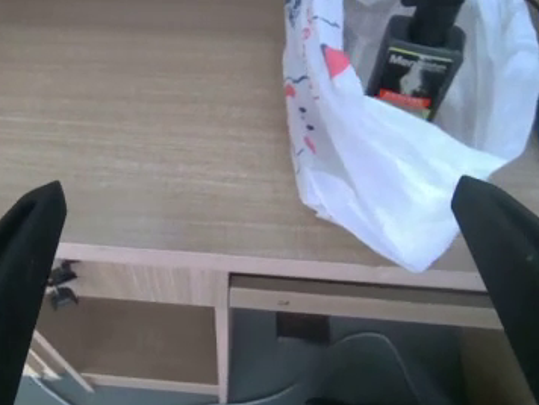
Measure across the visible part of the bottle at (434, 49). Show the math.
Physical span ≈ 6.0 cm
Endpoints: (387, 30), (461, 61)
Span in the image = √((461 − 387)² + (61 − 30)²) = 80 px
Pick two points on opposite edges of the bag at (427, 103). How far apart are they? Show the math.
Physical span ≈ 18.7 cm
Endpoints: (286, 103), (535, 103)
Span in the image = 535 − 286 = 249 px
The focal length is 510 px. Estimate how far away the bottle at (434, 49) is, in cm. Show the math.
Depth = focal length × physical span / span in the image = 510 × 6.0 / 80 = 38.2 cm
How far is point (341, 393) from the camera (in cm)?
100.7
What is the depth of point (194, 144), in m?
0.454
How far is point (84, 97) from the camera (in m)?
0.486
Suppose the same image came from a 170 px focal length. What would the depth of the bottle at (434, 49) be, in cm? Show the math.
Depth = focal length × physical span / span in the image = 170 × 6.0 / 80 = 12.8 cm
